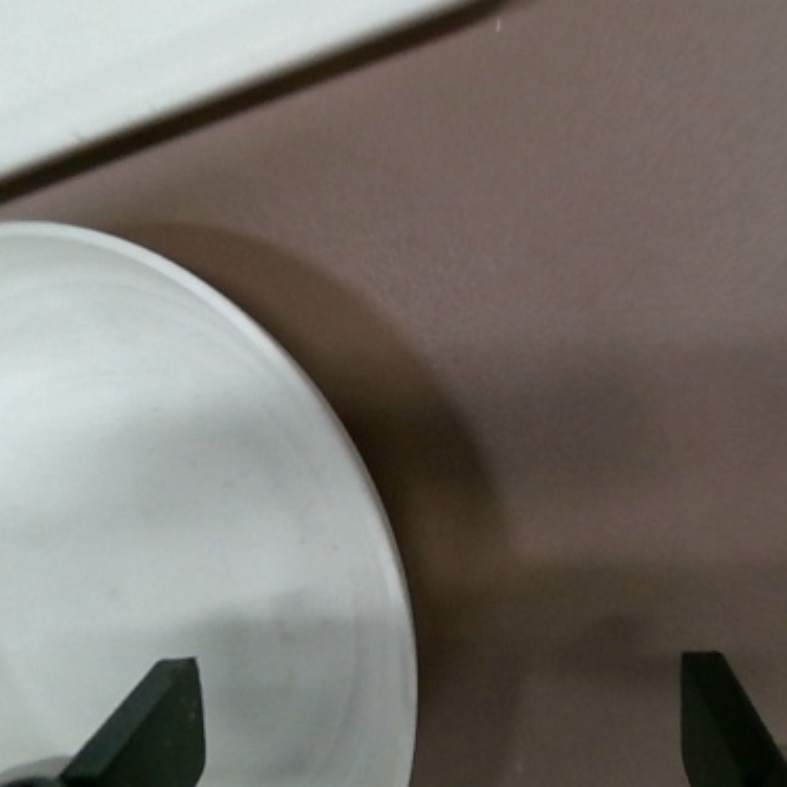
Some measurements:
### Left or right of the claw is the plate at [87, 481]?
left

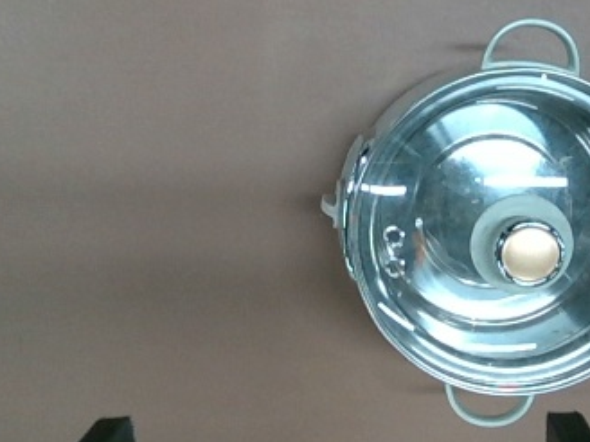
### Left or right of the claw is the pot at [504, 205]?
right

